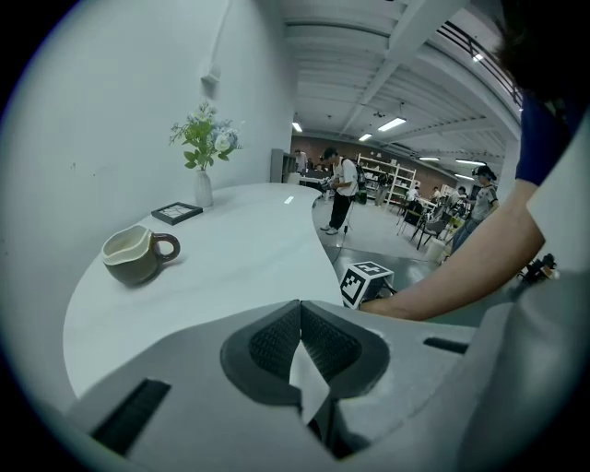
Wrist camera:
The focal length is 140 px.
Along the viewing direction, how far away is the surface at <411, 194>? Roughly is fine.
420 cm
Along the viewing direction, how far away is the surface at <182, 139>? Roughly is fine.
27 cm
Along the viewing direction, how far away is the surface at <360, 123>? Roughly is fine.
335 cm
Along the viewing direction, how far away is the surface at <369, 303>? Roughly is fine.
22 cm
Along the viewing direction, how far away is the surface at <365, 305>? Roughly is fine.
22 cm
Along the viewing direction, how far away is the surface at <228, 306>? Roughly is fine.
16 cm
